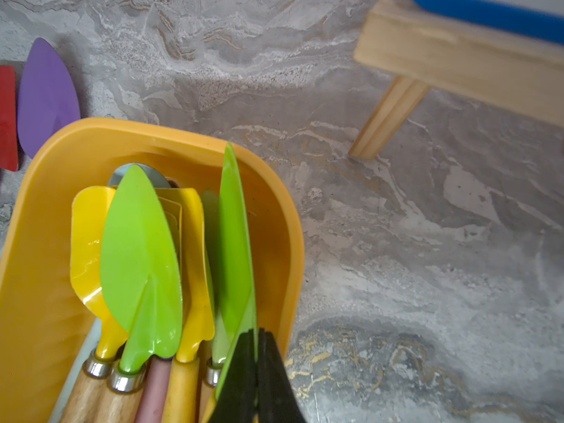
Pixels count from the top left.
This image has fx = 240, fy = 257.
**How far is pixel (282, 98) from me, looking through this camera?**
17.5 cm.

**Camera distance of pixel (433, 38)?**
7.8 cm.

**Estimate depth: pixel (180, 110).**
18.5 cm.

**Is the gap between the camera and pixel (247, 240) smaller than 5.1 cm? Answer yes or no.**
No.

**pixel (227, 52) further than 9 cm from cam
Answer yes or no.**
Yes.

